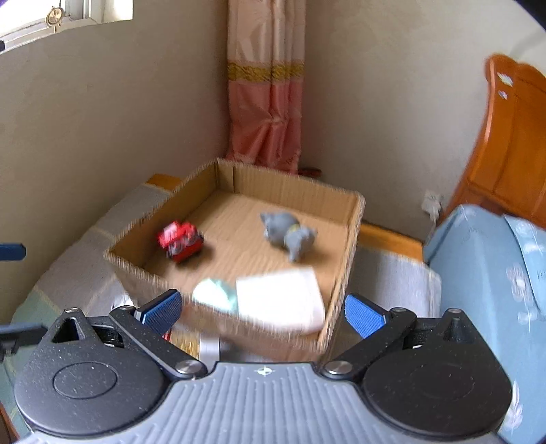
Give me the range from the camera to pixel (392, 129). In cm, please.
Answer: 86.5 cm.
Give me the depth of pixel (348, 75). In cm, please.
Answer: 80.3 cm.
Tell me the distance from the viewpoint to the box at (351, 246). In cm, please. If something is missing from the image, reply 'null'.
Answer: 27.6 cm.
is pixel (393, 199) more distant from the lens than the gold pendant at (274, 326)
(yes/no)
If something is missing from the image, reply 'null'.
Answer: null
